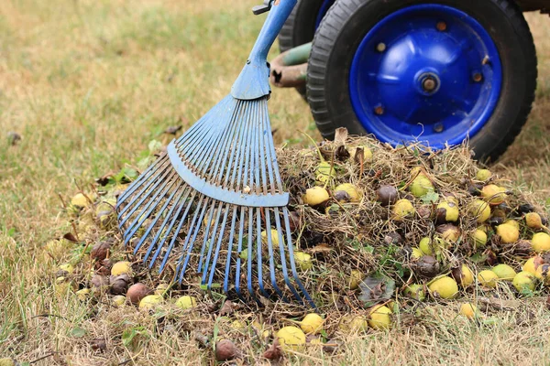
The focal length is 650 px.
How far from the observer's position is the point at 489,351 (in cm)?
201

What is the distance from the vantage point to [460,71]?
3082 mm

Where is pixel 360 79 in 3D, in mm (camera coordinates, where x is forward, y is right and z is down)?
(3096, 410, -497)

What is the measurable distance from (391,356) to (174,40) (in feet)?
13.7

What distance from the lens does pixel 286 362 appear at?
202 cm

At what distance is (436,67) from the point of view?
3.06 meters

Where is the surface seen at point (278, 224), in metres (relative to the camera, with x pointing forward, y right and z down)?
(2.16, 0.01, 0.14)

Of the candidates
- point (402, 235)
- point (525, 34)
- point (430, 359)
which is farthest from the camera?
point (525, 34)

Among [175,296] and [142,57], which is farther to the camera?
[142,57]

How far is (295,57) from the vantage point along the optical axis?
11.3 feet

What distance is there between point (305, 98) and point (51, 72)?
2180 mm

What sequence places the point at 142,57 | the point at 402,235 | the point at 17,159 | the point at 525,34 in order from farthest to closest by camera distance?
the point at 142,57 > the point at 17,159 > the point at 525,34 > the point at 402,235

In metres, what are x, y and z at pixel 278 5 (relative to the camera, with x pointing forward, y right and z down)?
(2.56, 0.01, -0.71)

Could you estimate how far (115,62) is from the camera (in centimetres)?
521

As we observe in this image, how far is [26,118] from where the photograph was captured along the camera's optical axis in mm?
4227

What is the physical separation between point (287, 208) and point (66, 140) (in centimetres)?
206

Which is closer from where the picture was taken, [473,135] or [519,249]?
[519,249]

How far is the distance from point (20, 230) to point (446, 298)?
6.31 feet

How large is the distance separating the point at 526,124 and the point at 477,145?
3.21 feet

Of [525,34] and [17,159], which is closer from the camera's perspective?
[525,34]

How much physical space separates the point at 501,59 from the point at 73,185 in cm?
222

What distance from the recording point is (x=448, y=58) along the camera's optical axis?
10.0ft

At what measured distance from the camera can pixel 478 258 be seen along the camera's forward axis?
2445 mm
